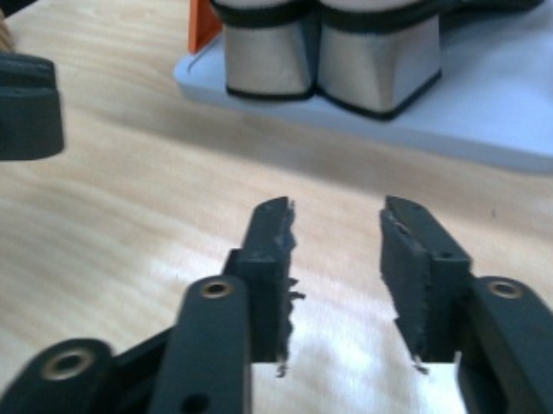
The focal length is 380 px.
* **the spot at column 223, row 102 z-depth:** 23.3 centimeters
* **the spot at column 432, row 316 depth from viewpoint:** 7.3 centimeters
* **which farther the spot at column 192, row 323 vs the spot at column 531, row 150:** The spot at column 531, row 150
* **the spot at column 408, row 163 depth value:** 17.8 centimeters
* **viewer distance to the spot at column 474, row 140:** 16.4 centimeters
* **the spot at column 496, row 121 depth (from camera):** 17.0 centimeters
* **the spot at column 223, row 102 distance from the spot at column 474, row 140:** 14.4 centimeters
